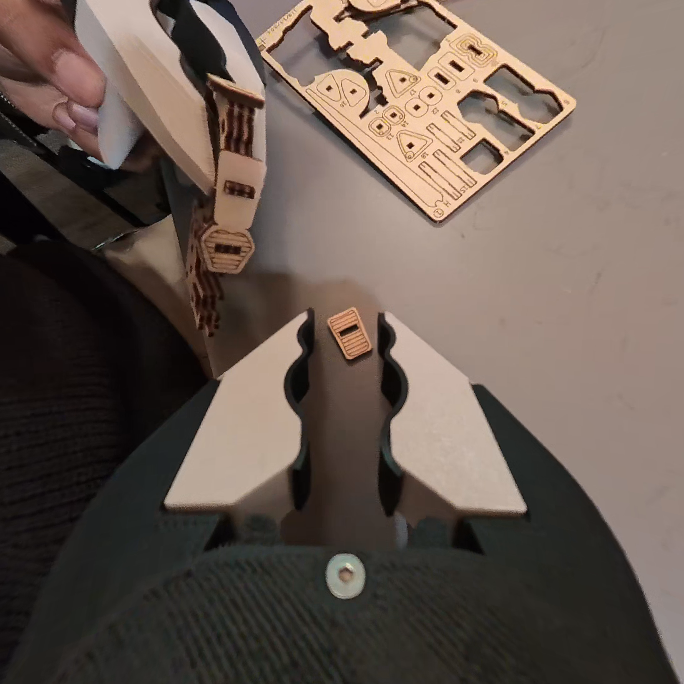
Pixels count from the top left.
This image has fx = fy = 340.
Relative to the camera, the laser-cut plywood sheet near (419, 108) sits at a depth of 17.8 centimeters.
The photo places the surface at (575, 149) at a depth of 16.3 centimeters.
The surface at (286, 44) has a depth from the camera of 22.1 centimeters.
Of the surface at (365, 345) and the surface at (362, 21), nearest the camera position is the surface at (365, 345).
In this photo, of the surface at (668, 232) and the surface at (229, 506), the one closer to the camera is the surface at (229, 506).
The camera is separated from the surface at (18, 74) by 16.3 centimeters.
